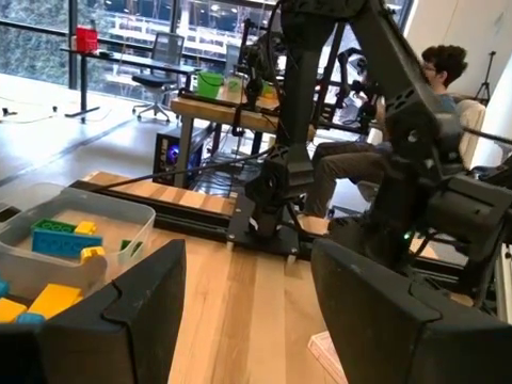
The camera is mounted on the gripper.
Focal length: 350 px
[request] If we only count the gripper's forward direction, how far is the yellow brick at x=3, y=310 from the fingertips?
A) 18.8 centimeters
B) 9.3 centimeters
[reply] A
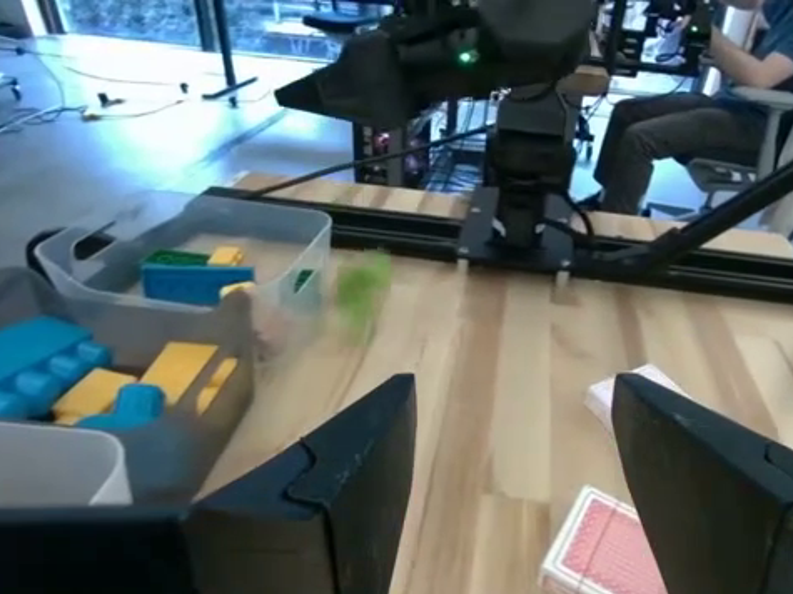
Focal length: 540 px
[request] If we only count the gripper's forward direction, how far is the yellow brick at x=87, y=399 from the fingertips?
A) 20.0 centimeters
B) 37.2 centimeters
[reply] A
